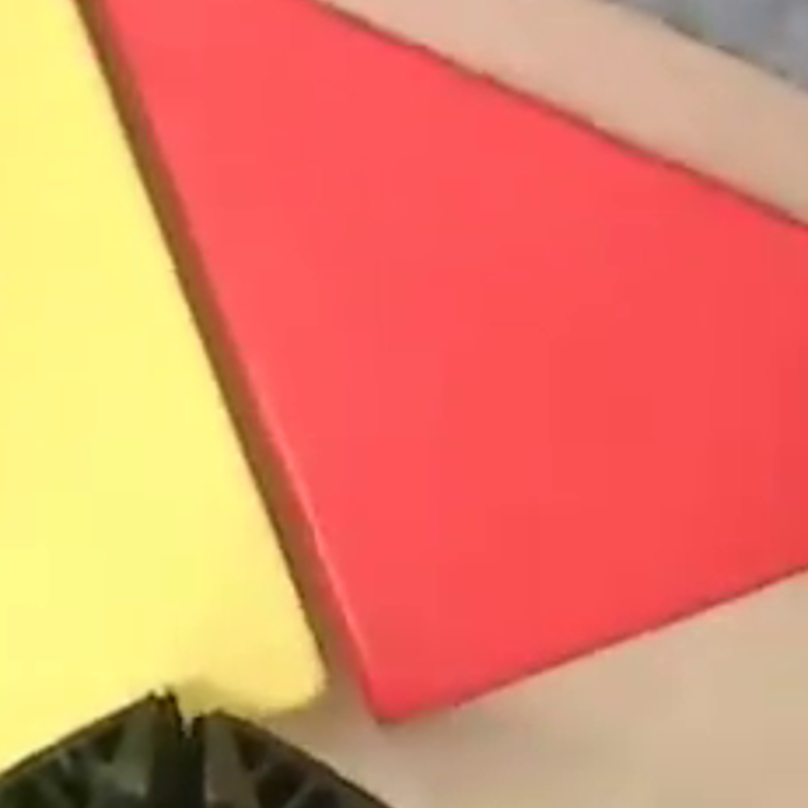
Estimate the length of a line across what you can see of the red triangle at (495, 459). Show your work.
Actual size ≈ 4.8 cm
Edge pixels: (379, 716), (634, 152)
Size in the image = √((634 - 379)² + (716 - 152)²) = 619 px
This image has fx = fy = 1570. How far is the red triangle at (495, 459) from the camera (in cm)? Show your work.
Depth = focal length · actual size / size in the image = 1570 · 4.8 / 619 = 12.2 cm
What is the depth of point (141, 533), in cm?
12.2
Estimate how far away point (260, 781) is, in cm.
11.3
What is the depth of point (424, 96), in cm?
12.3
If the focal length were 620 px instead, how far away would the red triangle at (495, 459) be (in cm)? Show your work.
Depth = focal length · actual size / size in the image = 620 · 4.8 / 619 = 4.8 cm
